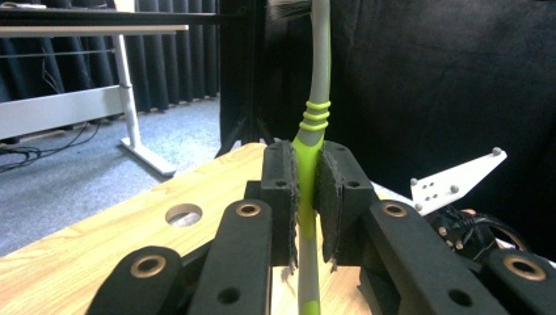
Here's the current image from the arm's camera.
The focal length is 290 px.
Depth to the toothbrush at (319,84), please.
about 9.7 centimetres

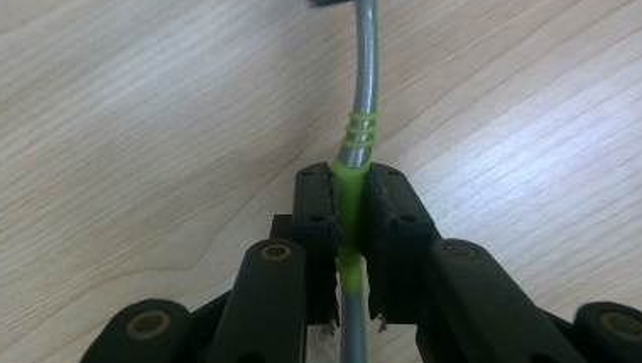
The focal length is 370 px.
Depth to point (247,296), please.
about 6.1 centimetres

